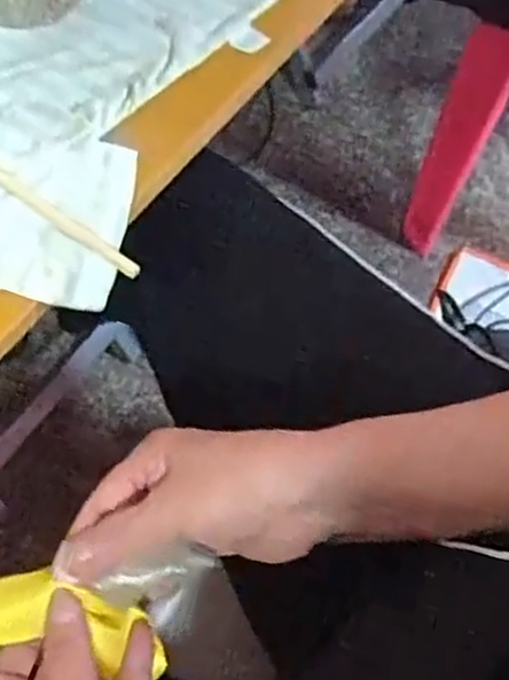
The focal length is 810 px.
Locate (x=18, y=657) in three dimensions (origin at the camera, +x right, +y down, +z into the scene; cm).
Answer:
(-11.1, 15.0, 38.6)

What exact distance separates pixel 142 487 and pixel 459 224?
0.798 m

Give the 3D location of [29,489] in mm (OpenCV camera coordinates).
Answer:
(-236, 156, 849)

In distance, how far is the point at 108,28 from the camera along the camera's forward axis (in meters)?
0.510

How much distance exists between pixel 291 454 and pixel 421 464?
0.057 metres

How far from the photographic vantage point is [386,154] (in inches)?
44.75

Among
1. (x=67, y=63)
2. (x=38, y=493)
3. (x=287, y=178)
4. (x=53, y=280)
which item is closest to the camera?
(x=53, y=280)

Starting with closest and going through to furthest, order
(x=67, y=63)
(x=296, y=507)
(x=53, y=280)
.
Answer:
(x=296, y=507) → (x=53, y=280) → (x=67, y=63)

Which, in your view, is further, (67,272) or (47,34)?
(47,34)

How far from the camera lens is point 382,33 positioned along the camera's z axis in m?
1.135

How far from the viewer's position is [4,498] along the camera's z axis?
83.4cm

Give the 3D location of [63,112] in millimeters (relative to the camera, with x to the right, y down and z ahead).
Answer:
(-114, -135, 473)

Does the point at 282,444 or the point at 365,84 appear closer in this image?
the point at 282,444

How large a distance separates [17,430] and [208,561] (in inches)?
19.93

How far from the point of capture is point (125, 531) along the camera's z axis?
373mm

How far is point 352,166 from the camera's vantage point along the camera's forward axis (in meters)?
1.127

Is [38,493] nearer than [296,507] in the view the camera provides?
No

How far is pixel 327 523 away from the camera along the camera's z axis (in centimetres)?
36.9

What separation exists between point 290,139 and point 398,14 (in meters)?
0.230

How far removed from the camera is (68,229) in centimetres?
43.5

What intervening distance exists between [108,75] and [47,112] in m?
0.047

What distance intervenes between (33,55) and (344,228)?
2.009ft

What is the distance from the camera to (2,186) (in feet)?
1.464
